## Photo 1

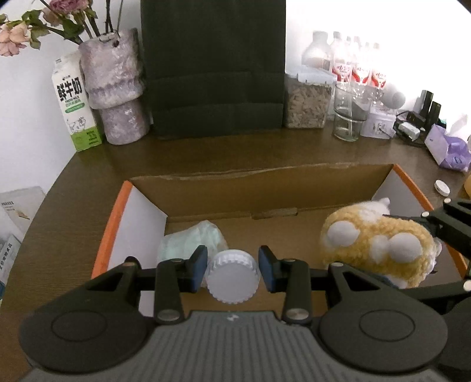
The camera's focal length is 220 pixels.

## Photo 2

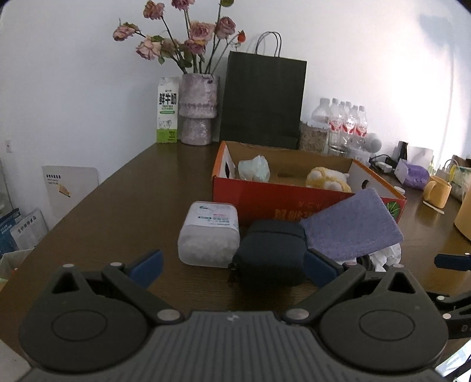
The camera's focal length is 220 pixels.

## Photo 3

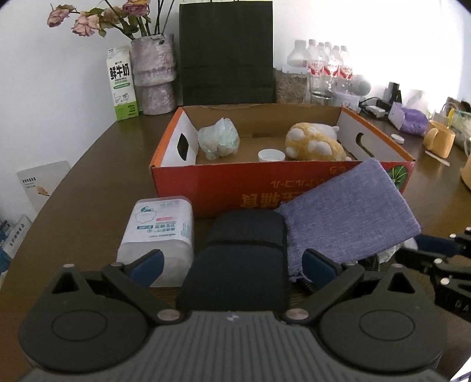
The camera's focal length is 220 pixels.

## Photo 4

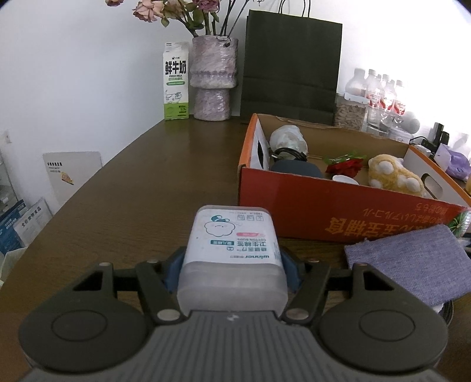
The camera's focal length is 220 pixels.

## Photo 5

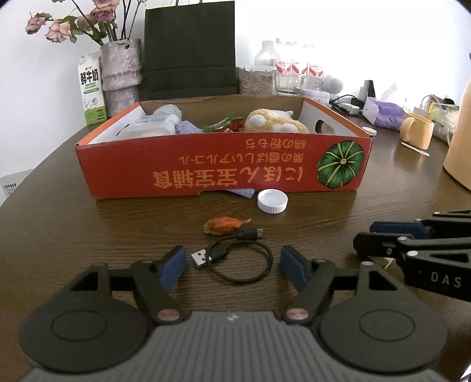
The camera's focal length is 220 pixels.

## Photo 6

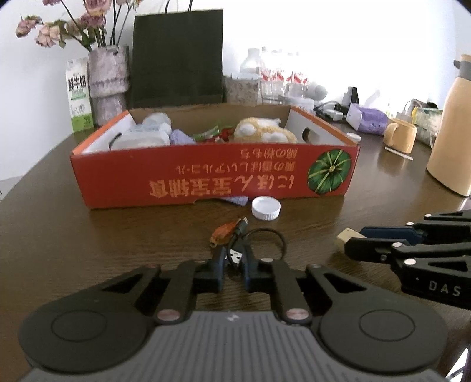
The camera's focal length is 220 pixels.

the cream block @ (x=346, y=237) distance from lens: 176mm
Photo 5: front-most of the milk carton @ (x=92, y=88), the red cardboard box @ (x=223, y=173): the red cardboard box
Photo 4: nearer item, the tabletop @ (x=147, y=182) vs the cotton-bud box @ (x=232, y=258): the cotton-bud box
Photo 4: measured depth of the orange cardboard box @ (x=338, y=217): 190mm
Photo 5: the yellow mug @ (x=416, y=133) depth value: 401mm
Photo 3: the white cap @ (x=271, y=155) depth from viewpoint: 335mm
